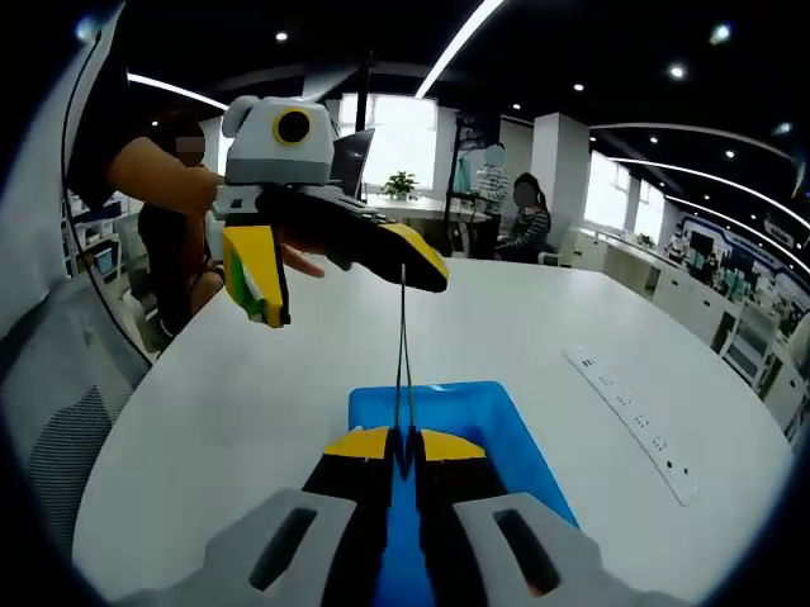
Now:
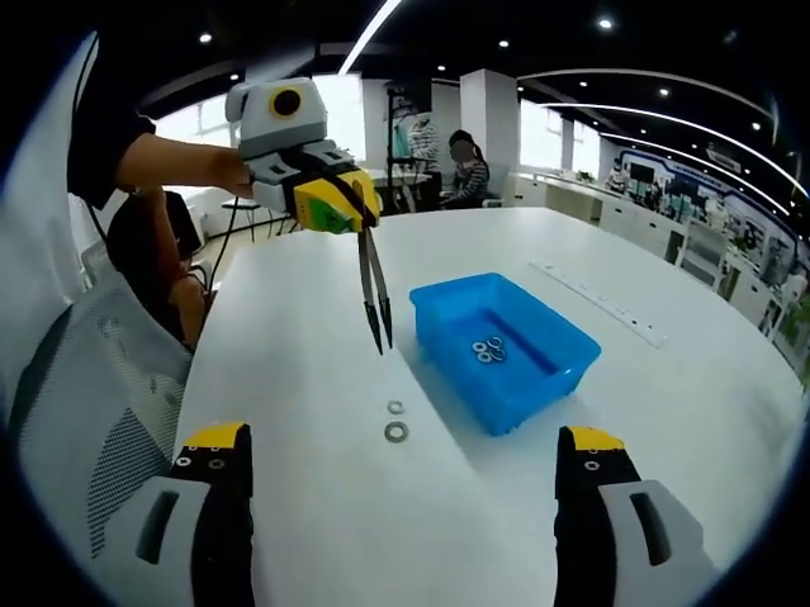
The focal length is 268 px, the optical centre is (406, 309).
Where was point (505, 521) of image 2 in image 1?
out of view
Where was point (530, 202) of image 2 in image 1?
[588, 261]
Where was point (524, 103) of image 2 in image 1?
[594, 154]
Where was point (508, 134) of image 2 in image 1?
[576, 186]
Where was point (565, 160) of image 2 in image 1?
[629, 220]
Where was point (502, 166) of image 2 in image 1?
[565, 218]
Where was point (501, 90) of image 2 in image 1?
[573, 138]
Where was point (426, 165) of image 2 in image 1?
[487, 205]
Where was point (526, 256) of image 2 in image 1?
[564, 341]
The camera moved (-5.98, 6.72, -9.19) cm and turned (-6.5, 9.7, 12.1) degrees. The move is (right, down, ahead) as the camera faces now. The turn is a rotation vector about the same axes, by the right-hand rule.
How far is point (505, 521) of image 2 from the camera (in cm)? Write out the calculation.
Match in image 1: out of view, so can't triangulate
Estimated depth ≈ 12.6 cm
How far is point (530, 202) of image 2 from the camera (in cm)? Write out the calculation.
Match in image 1: (588, 261)
Lens distortion: too large to triangulate
Estimated depth ≈ 282.6 cm
